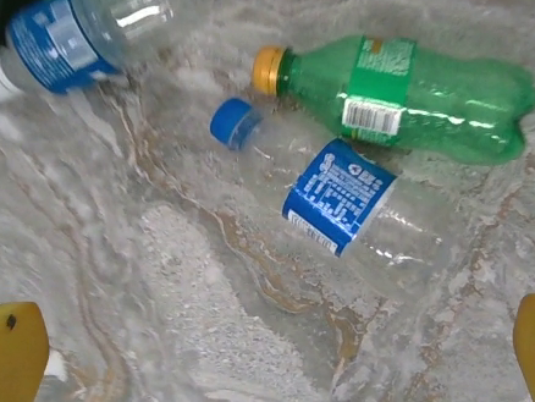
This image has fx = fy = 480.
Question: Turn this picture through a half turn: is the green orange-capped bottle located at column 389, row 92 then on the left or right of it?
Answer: left

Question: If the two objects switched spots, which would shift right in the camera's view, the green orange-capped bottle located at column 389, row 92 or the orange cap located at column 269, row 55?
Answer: the orange cap

